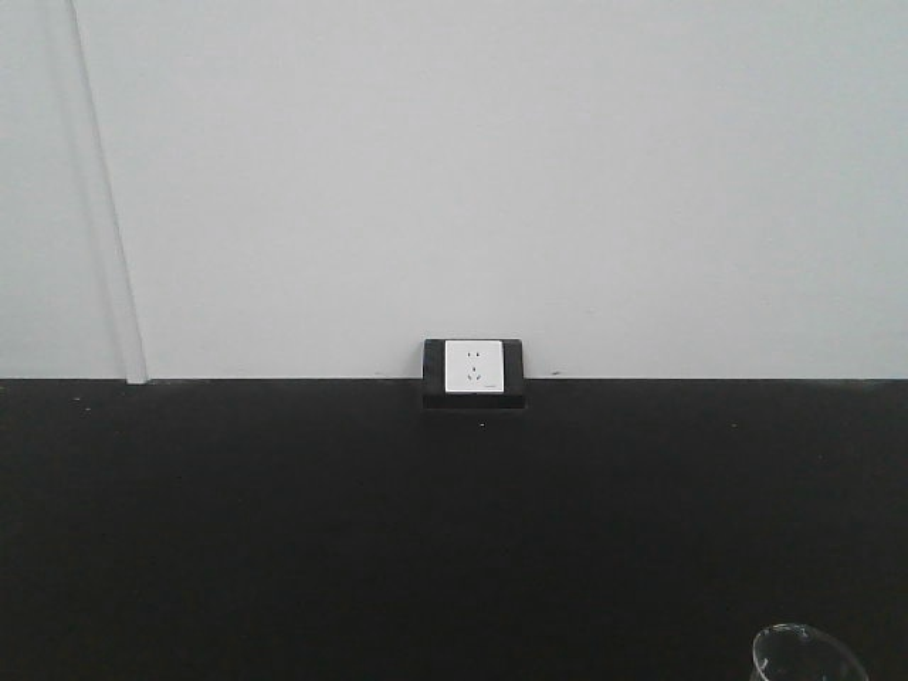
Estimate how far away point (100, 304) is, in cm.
103.4
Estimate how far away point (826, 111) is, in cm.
91.8
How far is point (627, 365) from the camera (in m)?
1.069
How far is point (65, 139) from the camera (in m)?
0.924
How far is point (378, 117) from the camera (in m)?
0.917
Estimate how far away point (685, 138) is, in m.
0.938
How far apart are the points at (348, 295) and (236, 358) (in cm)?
20.5
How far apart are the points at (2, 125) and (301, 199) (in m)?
0.393
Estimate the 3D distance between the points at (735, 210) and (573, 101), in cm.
27.9
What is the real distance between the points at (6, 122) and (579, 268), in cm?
79.0
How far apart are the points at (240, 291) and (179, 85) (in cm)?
28.6
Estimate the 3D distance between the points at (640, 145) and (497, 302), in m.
0.294
